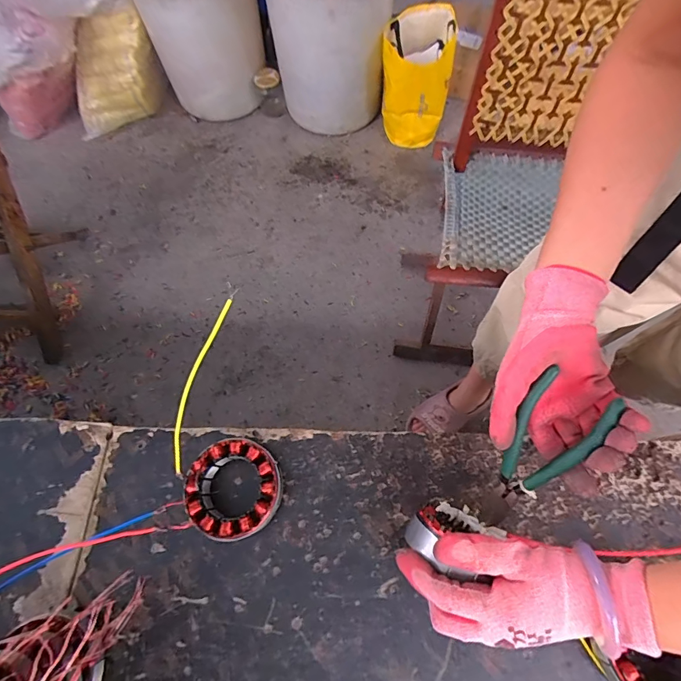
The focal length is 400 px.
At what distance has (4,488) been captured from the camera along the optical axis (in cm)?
40.8

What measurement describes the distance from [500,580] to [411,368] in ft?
2.492

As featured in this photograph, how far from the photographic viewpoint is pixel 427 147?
127.0 cm

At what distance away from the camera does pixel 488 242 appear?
2.357 ft

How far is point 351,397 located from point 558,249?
0.731m

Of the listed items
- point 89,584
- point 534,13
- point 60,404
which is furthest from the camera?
point 60,404

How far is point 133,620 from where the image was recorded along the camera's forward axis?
364 millimetres

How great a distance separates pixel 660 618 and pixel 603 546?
13.5cm

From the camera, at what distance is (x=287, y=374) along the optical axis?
1.033 metres

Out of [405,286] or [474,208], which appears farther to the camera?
[405,286]

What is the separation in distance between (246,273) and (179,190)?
390 mm

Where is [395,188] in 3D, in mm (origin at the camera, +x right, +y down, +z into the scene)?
(172, -475, 1245)

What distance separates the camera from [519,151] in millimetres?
746

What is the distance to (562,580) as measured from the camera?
273 millimetres

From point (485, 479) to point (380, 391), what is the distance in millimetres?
609

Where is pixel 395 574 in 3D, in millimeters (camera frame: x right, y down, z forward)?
(51, 217, 373)

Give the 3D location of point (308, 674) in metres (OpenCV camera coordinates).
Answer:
(-0.027, 0.286, 0.347)

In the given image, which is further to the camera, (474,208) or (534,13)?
(474,208)

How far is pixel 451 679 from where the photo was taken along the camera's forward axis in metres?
0.344

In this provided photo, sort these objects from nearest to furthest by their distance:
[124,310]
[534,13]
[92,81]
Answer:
[534,13] → [124,310] → [92,81]

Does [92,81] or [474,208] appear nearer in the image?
[474,208]

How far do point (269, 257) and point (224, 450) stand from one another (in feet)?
2.815

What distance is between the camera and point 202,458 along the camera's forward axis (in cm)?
38.0
